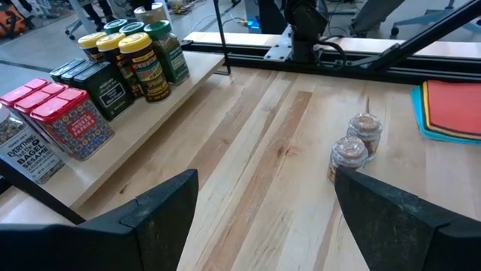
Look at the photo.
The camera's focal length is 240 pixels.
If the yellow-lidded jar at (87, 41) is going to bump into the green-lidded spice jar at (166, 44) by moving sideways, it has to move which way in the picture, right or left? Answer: Right.
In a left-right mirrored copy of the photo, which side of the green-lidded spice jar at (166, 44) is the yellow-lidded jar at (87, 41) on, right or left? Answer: Right.
